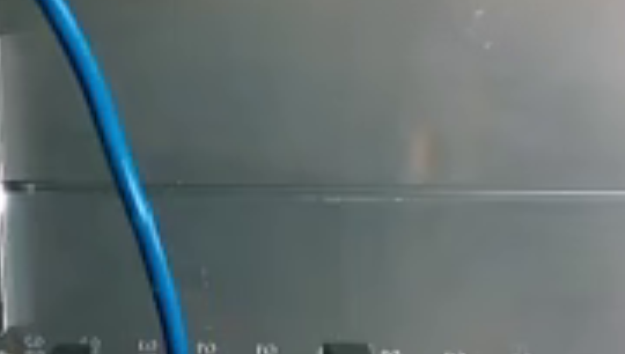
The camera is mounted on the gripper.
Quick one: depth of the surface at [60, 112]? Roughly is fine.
33 centimetres
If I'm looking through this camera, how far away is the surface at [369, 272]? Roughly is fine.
33 centimetres
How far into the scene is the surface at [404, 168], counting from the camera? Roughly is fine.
33 centimetres
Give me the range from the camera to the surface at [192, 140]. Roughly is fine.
33 centimetres
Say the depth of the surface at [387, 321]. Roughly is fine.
33 centimetres
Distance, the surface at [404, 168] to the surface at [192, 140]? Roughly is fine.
7 centimetres
